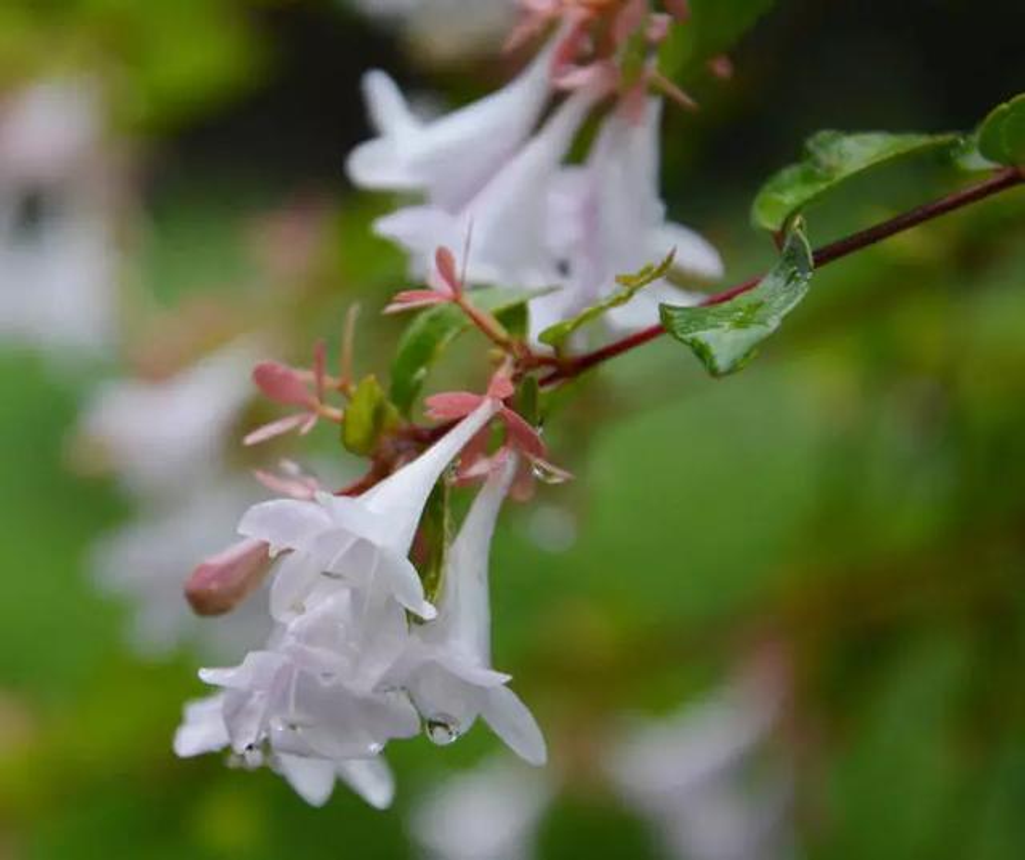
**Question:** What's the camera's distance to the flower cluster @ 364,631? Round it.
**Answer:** 17 cm, roughly.

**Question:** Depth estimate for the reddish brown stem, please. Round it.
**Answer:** I'd say 18 cm.

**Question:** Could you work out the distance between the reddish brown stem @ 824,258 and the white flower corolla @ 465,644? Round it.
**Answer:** Just about 4 cm.

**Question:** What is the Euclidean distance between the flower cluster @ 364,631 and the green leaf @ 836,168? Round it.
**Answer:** 5 cm

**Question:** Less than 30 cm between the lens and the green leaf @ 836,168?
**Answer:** yes

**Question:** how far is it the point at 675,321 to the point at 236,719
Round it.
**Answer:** They're about 4 cm apart.

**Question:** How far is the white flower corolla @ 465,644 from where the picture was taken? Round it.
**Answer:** Approximately 18 cm.

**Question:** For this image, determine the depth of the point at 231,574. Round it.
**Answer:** It's roughly 18 cm from the lens.

